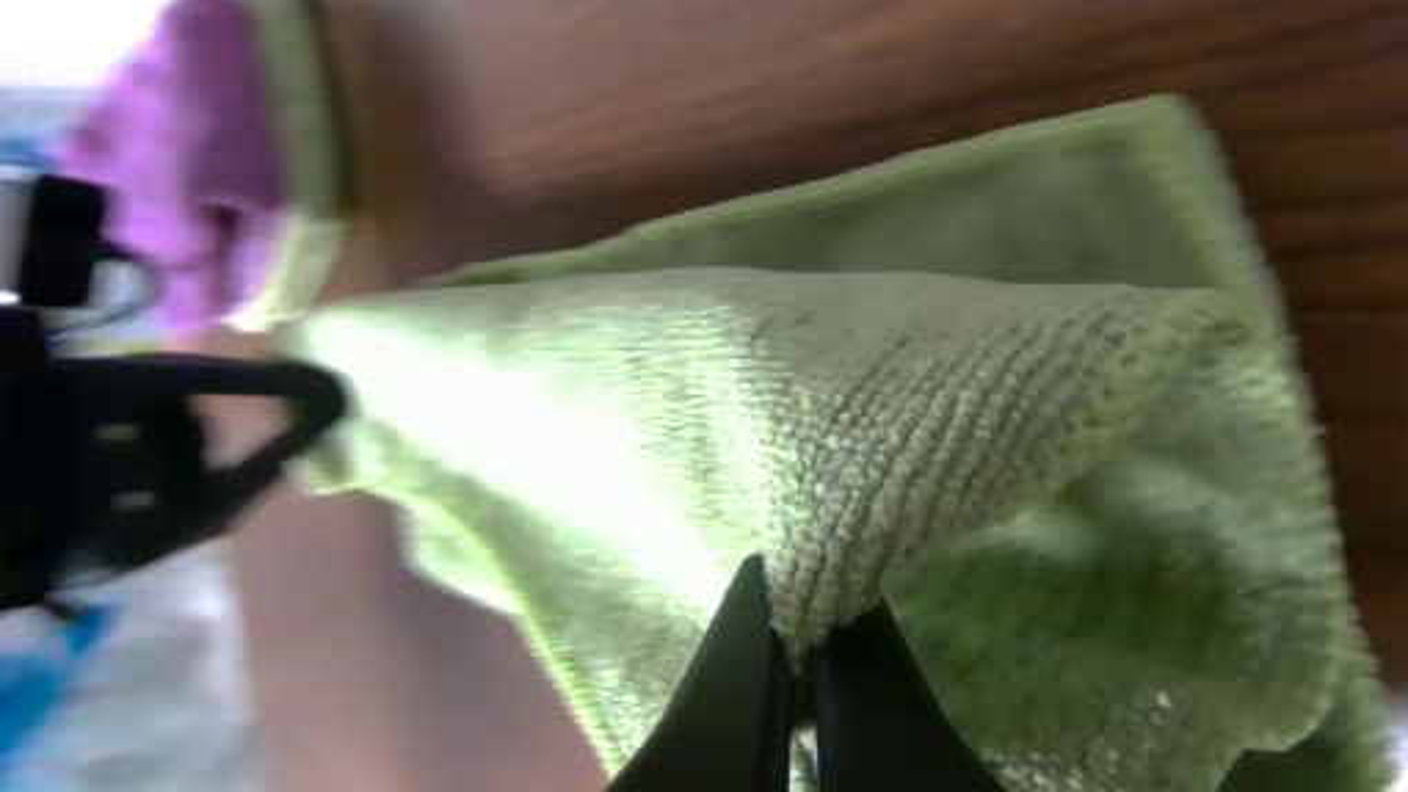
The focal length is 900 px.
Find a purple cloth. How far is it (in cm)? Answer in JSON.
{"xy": [172, 139], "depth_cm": 38.2}
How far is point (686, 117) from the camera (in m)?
0.197
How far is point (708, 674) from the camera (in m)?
0.070
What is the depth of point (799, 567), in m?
0.075
